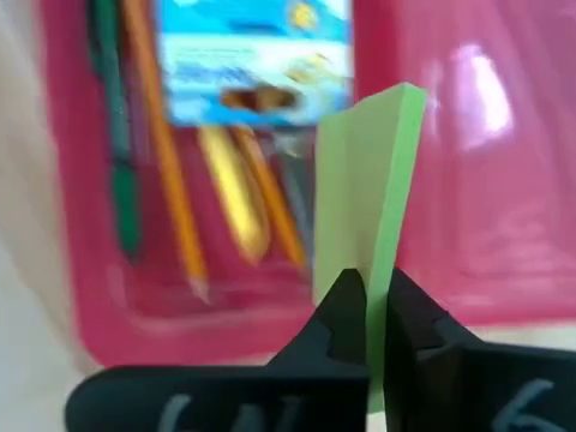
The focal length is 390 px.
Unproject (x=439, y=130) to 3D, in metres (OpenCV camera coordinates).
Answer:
(0.089, -0.050, 0.220)

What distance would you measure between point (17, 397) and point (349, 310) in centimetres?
18.6

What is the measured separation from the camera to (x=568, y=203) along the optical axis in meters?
0.24

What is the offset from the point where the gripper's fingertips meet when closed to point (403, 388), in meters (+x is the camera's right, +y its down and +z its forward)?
(0.000, 0.010, -0.043)

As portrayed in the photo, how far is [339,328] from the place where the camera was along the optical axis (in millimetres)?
69

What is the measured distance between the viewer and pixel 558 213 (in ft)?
0.80

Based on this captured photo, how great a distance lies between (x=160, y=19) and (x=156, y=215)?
8.5cm

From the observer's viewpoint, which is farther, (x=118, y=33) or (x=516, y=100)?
(x=516, y=100)

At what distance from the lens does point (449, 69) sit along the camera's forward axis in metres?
0.22

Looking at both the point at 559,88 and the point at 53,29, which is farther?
the point at 559,88

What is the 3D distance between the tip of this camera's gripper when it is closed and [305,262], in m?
0.10

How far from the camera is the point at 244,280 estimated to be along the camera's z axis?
7.82 inches

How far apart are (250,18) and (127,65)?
0.06 metres

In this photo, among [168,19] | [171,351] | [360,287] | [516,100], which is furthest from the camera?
[516,100]

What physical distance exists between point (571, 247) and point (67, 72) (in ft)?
1.02

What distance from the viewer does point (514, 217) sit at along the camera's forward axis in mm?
237

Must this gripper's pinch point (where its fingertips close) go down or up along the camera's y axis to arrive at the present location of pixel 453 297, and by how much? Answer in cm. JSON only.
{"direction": "down", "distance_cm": 3.1}

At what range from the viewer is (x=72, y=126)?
18.1cm

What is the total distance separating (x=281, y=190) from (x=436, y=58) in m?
0.12

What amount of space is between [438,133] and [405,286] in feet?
0.52

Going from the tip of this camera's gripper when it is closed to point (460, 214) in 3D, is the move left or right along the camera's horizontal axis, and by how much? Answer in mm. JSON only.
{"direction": "right", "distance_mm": 85}

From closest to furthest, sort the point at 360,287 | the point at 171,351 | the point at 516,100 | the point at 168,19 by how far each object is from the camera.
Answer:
the point at 360,287, the point at 168,19, the point at 171,351, the point at 516,100

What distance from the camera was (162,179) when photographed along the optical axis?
0.19 m

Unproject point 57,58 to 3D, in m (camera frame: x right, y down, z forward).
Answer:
(-0.101, -0.069, 0.178)

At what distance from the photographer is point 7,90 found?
177mm

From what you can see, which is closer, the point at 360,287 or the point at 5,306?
the point at 360,287

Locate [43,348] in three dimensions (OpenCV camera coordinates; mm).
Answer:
(-112, 61, 188)
